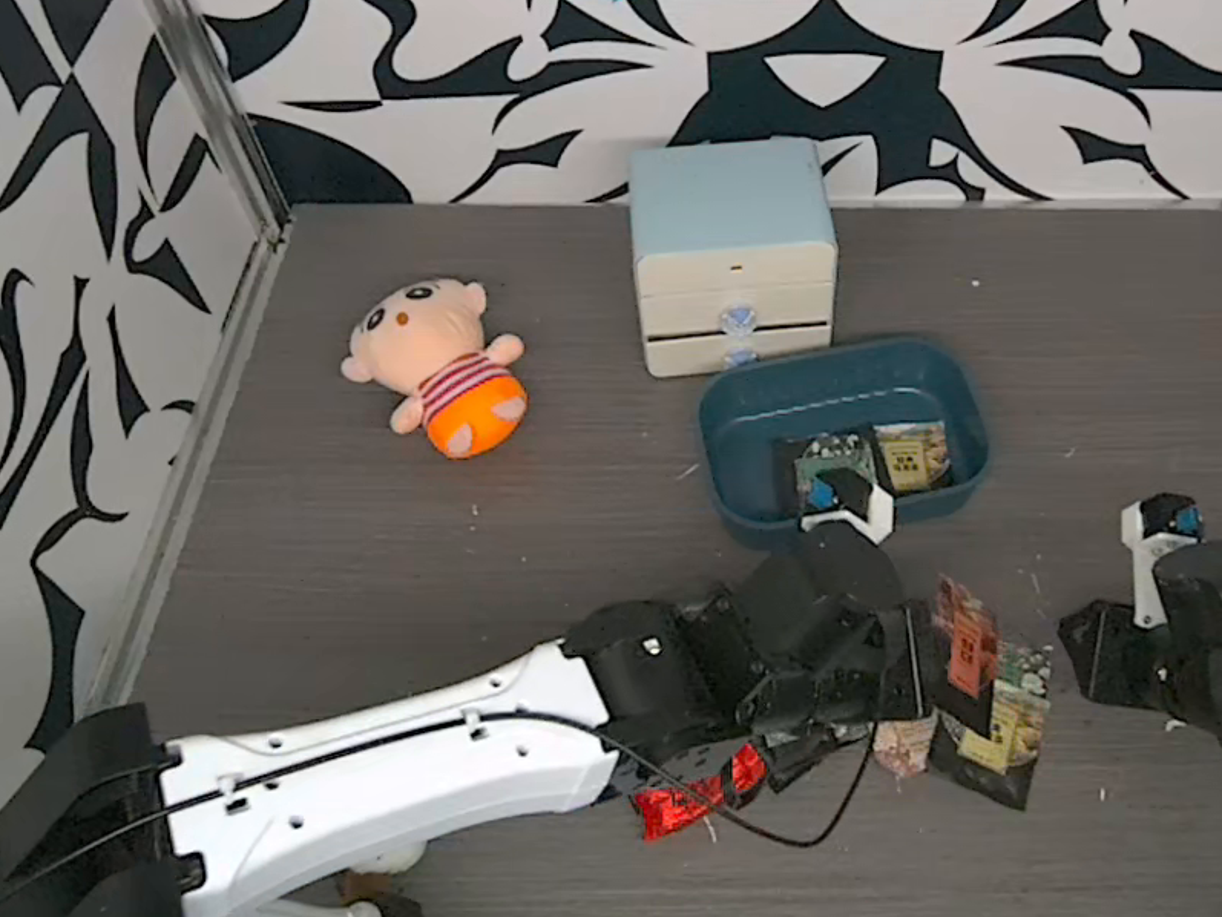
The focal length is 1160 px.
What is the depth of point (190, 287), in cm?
112.9
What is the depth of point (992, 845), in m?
0.834
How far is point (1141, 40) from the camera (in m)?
1.117
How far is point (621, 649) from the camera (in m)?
0.552
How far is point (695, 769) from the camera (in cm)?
54.9
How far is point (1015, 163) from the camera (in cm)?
122.0
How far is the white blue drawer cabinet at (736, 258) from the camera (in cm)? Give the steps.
Actual span: about 20.5 cm
Edge pixels: (727, 145), (745, 371)
Span in the image = sqrt((745 - 727)^2 + (371 - 145)^2) = 227 px
Distance from the camera = focal length * actual span / span in the image = 1160 * 20.5 / 227 = 104.8 cm
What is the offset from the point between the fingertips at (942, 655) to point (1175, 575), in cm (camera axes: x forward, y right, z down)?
-5.7, 13.0, -6.4
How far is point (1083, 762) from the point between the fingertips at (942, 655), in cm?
20.5
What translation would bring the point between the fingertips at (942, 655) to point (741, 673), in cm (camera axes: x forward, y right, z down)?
-18.1, -12.6, -4.2
